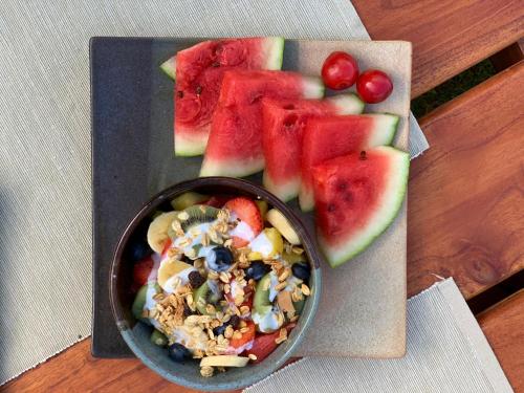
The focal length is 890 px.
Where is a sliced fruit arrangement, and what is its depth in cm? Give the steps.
Pixel: (219, 280)
Edge pixels: (135, 318), (301, 246)
Span in the image = sqrt((301 - 135)^2 + (318 - 246)^2) = 181 px
Real span: about 12.4 cm
Depth = focal length * real span / span in the image = 890 * 12.4 / 181 = 61.0 cm
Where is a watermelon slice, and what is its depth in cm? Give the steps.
Pixel: (247, 118)
Edge pixels: (204, 175), (284, 71)
Span in the image = sqrt((284 - 204)^2 + (175 - 71)^2) = 131 px
Real span: about 9.6 cm
Depth = focal length * real span / span in the image = 890 * 9.6 / 131 = 65.2 cm
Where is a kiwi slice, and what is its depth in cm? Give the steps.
Pixel: (198, 216)
Edge pixels: (180, 221), (218, 209)
Span in the image = sqrt((218 - 180)^2 + (221 - 209)^2) = 40 px
Real span: about 2.7 cm
Depth = focal length * real span / span in the image = 890 * 2.7 / 40 = 60.1 cm
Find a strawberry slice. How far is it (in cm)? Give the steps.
Pixel: (265, 344)
Edge pixels: (246, 354), (293, 323)
Span in the image = sqrt((293 - 246)^2 + (354 - 323)^2) = 56 px
Real span: about 3.9 cm
Depth = focal length * real span / span in the image = 890 * 3.9 / 56 = 62.0 cm
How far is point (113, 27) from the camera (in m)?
0.696
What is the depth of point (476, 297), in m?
0.728
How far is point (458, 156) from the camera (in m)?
0.696
